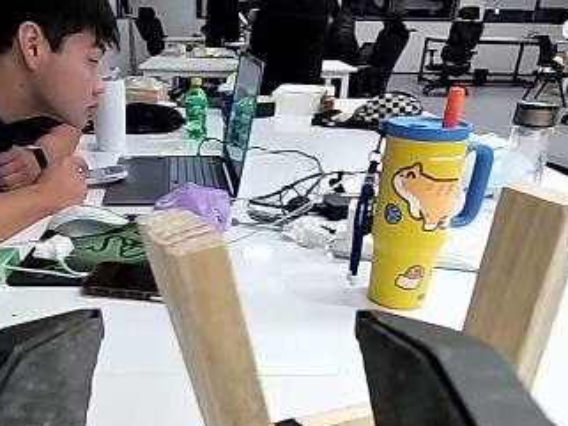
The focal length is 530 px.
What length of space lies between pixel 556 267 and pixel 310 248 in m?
0.56

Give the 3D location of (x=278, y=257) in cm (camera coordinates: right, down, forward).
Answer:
(-0.8, 6.4, 76.5)

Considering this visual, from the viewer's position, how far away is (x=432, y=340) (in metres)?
0.08

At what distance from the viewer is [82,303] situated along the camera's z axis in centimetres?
60.3

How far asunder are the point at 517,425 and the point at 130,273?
64.8cm

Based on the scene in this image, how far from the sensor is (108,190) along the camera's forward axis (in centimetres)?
100.1

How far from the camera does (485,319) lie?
10.70 inches

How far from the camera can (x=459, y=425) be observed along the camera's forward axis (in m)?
0.06

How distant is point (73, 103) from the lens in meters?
0.92

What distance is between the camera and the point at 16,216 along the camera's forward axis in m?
0.77

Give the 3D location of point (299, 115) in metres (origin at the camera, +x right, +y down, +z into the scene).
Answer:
(0.048, -0.318, 1.869)

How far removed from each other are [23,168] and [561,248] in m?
0.92

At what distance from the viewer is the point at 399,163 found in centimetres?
59.4

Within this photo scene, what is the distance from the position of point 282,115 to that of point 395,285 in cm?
131.3

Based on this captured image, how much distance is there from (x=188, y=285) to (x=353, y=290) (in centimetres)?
53.8

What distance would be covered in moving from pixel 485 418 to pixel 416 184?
54.1 centimetres

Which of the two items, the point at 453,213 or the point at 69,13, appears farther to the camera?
the point at 69,13

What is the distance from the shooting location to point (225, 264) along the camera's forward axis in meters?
0.16

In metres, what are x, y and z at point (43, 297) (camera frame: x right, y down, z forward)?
(-0.290, 0.101, 0.610)
